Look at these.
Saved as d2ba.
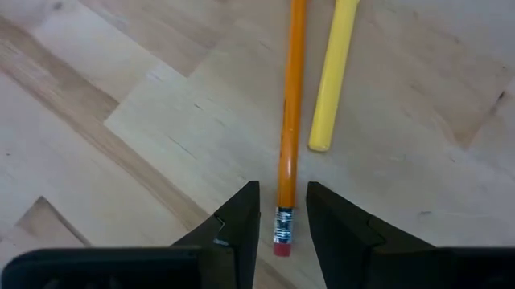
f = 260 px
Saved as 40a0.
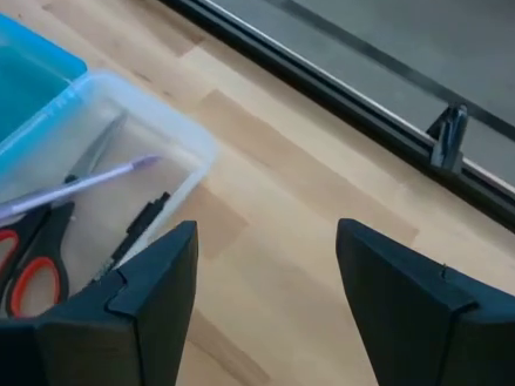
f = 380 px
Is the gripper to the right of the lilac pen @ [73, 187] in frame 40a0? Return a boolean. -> True
